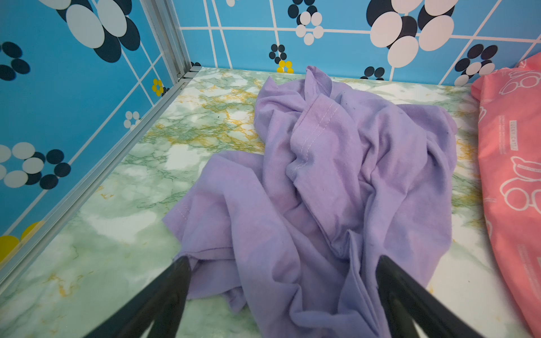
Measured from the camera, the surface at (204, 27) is 38.8 cm away.
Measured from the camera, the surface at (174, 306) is 8.3 cm away.
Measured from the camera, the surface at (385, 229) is 14.2 cm away.
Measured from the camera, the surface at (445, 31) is 35.4 cm away.
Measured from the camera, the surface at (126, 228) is 17.9 cm away.
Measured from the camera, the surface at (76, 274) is 15.4 cm away.
